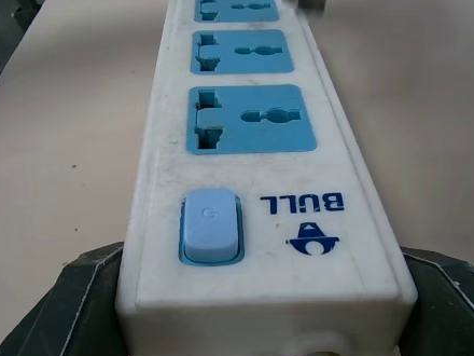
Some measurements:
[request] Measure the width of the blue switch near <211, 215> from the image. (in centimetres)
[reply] Just about 1.1 centimetres.
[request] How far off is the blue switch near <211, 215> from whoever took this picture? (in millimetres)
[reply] Looks like 85 millimetres.
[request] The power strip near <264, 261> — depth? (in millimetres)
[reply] I'd say 81 millimetres.
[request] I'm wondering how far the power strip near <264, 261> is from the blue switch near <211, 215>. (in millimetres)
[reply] roughly 14 millimetres
